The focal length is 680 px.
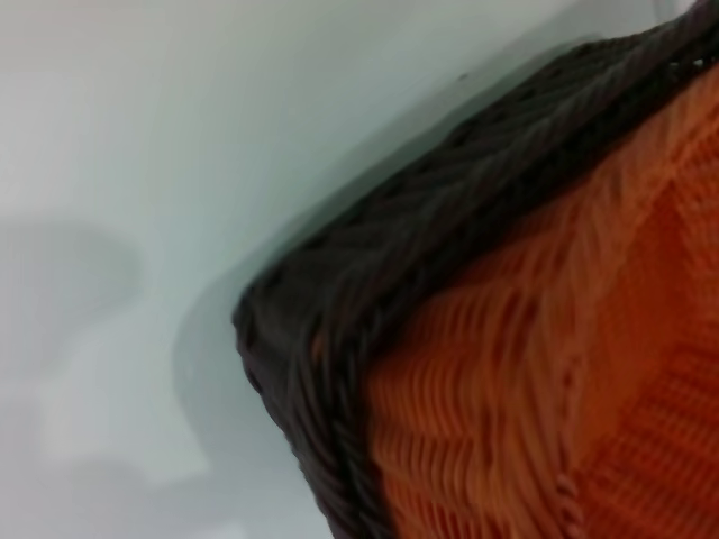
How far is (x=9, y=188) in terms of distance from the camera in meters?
0.171

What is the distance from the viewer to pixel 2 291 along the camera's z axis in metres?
0.176
